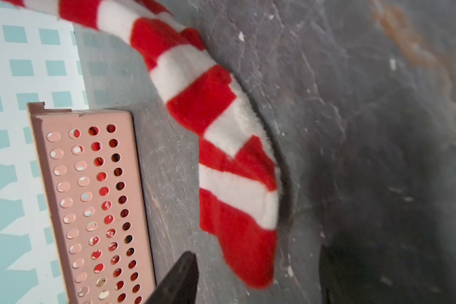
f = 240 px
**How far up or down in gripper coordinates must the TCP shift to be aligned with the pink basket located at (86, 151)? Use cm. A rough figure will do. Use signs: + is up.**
-3

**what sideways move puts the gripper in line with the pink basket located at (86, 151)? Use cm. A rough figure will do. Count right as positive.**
-17

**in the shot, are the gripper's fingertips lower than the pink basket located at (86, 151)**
yes

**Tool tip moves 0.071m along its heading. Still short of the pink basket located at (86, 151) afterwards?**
yes

